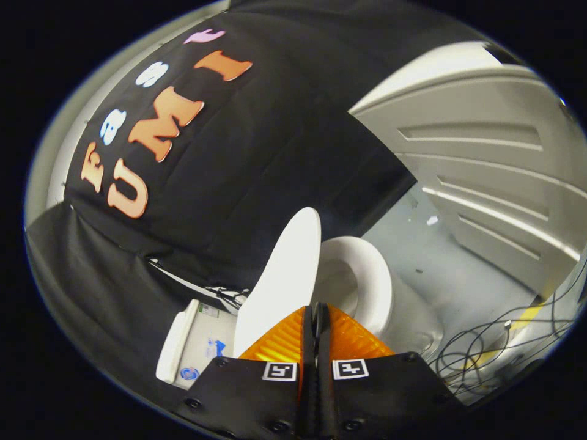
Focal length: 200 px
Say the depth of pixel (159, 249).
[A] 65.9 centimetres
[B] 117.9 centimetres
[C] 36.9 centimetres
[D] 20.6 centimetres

[B]

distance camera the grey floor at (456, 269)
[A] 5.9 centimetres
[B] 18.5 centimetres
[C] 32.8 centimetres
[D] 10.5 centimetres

[C]

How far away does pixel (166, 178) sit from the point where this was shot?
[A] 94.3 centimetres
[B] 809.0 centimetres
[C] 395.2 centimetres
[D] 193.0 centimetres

[A]

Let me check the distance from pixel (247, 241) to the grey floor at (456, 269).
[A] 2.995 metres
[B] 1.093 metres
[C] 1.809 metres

[B]

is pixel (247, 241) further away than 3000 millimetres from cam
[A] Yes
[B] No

[B]

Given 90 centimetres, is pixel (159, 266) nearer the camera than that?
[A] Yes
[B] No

[B]

